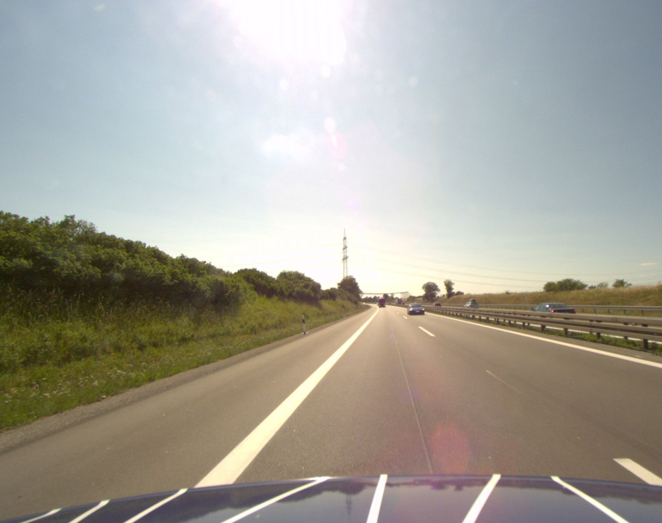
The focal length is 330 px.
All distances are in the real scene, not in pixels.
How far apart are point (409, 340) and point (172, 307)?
38.3ft

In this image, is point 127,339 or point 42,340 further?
point 127,339

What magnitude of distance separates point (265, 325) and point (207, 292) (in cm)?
496

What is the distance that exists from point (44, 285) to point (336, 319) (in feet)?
87.3

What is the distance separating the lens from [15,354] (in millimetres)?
8735

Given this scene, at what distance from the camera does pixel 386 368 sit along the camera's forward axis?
318 inches

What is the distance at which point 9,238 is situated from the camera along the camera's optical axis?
12.2m

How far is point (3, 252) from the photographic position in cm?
1133

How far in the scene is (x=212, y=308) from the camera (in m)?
19.0

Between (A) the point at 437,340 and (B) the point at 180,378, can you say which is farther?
(A) the point at 437,340

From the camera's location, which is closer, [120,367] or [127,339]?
[120,367]

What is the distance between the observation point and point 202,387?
7512 millimetres

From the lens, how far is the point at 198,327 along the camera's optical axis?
1617cm

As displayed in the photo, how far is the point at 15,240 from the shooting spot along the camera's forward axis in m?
11.4

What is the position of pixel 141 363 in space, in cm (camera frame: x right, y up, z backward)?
(-565, -317, -1095)

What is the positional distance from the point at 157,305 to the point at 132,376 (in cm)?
702

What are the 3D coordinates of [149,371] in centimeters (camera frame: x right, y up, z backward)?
(-517, -326, -1039)

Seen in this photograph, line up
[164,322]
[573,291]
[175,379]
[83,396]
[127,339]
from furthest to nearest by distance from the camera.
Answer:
[573,291]
[164,322]
[127,339]
[175,379]
[83,396]

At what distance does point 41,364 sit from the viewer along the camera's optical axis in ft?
28.9

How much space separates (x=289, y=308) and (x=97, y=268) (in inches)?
818

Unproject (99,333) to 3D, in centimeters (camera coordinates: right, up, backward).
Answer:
(-689, -227, -1125)

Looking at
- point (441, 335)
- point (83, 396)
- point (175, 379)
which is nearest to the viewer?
point (83, 396)

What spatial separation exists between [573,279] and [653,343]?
50384mm
